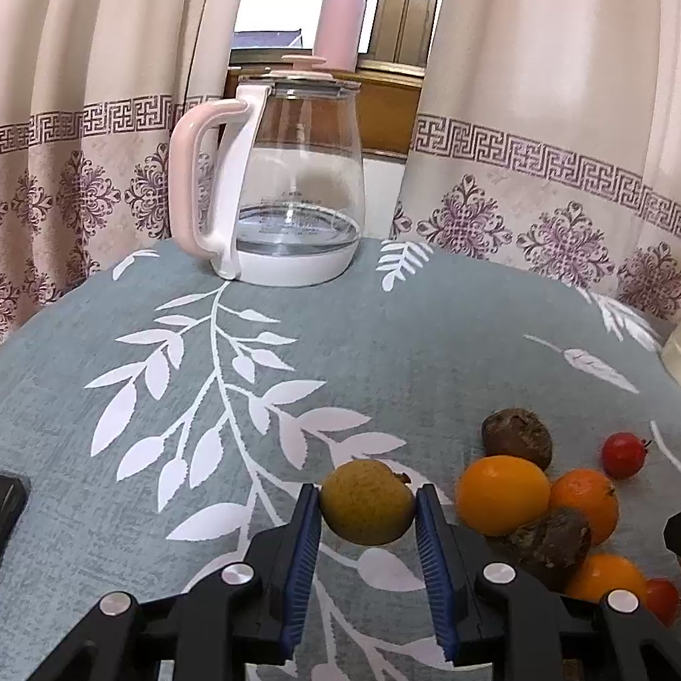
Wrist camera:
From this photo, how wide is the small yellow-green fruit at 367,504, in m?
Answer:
about 0.027 meters
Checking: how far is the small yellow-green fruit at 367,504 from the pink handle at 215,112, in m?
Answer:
about 0.286 meters
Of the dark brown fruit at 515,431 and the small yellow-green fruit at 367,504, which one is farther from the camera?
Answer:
the dark brown fruit
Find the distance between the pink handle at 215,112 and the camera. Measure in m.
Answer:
about 0.232 meters
